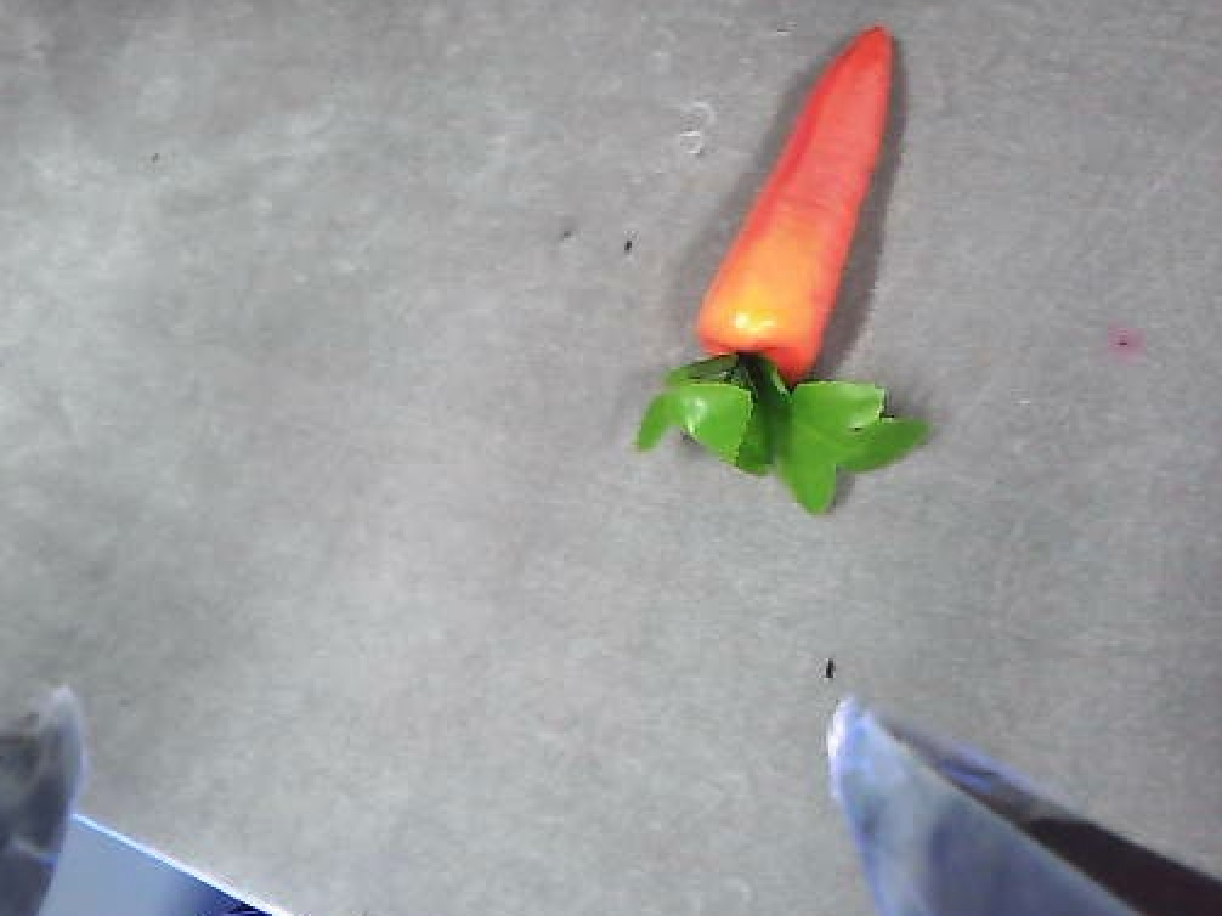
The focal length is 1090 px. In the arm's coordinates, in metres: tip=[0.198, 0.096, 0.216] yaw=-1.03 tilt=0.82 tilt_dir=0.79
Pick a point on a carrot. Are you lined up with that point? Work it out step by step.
Carrot: pixel (800, 232)
Spot straight below the gripper: (642, 891)
Gap right in the image: about 0.063 m
Gap up in the image: about 0.190 m
Image right, in the arm's axes = (cos(yaw), sin(yaw)) = (cos(-1.03), sin(-1.03)) = (0.515, -0.857)
Image up, in the arm's axes = (-sin(yaw), cos(yaw)) = (0.857, 0.515)
Move = gap right * image right + gap up * image up = 0.063 * (0.515, -0.857) + 0.190 * (0.857, 0.515) = (0.195, 0.044) m
Target = tip + move = (0.198, 0.096) + (0.195, 0.044) = (0.393, 0.140) m
Length of the move = sqrt(0.195^2 + 0.044^2) = 0.200 m
Lined up (within 0.02 m)? 0.200 >= 0.02, so no
